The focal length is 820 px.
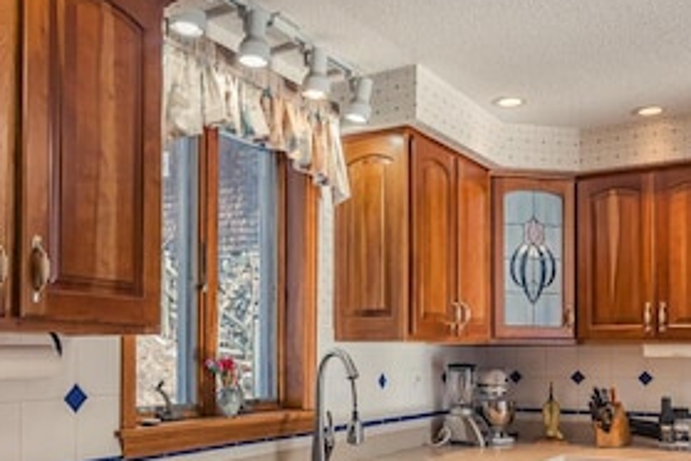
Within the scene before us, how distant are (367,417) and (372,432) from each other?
66 mm

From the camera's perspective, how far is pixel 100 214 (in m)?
1.64

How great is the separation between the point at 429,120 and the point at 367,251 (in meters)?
0.52

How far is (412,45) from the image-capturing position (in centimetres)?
278

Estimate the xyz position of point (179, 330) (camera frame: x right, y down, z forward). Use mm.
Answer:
(-509, 312, 2482)

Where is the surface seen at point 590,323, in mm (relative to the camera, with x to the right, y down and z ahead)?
(1078, 415, 3571)

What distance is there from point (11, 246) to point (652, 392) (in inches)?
121

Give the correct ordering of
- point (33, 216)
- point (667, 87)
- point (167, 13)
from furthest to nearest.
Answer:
point (667, 87) > point (167, 13) > point (33, 216)

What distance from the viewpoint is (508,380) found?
392 cm

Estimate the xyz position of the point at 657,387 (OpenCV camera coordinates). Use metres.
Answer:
(1.42, 0.72, 3.67)

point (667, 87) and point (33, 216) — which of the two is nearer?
point (33, 216)

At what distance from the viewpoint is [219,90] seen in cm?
237

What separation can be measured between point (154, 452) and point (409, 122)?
1463 millimetres

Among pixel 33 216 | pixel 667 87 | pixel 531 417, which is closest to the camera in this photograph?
pixel 33 216

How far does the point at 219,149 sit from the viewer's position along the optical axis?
264 cm

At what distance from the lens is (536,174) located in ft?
12.0

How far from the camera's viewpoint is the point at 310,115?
275cm

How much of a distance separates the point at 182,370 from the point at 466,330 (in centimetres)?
123

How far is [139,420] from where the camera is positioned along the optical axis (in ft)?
7.29

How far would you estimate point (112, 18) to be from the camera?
1741mm

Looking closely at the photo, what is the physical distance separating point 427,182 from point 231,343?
95 cm

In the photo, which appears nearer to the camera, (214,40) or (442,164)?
(214,40)

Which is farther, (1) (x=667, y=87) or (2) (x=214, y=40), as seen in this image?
(1) (x=667, y=87)
